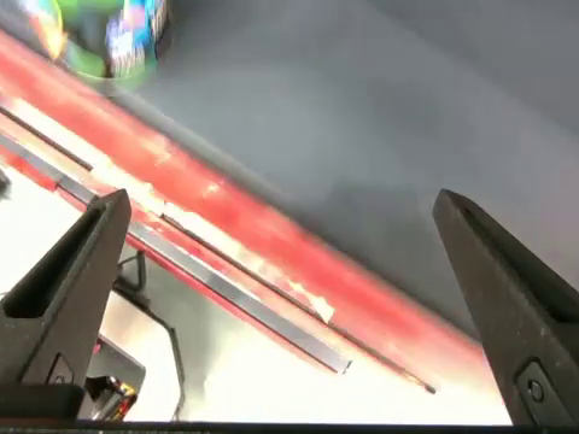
Prompt: Looking at this photo, is pixel x=221, y=150 or pixel x=113, y=399 farther from where the picture was taken?
Response: Pixel x=113, y=399 is more distant.

Prompt: I'd like the distance from the camera to pixel x=63, y=109. I need it in metres.
Response: Around 0.205 m.

Prompt: How far from pixel x=378, y=80 is pixel x=466, y=408? I need it in metres.
Response: Straight line: 0.187 m.

Prompt: For this image, determine the depth of pixel x=541, y=89. I need it in metres.
Response: 0.261 m, roughly.

